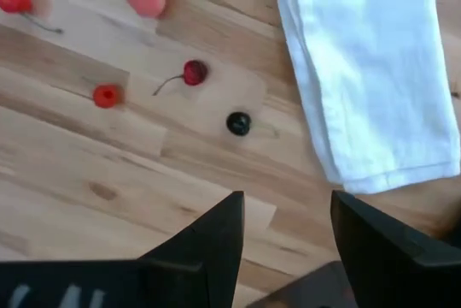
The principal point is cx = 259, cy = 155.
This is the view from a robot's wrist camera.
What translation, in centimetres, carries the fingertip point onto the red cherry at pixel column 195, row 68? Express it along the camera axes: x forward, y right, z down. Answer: (14.9, -7.5, -9.8)
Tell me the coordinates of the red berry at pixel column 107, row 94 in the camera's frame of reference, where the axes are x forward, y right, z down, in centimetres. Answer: (27.6, -15.9, -6.0)
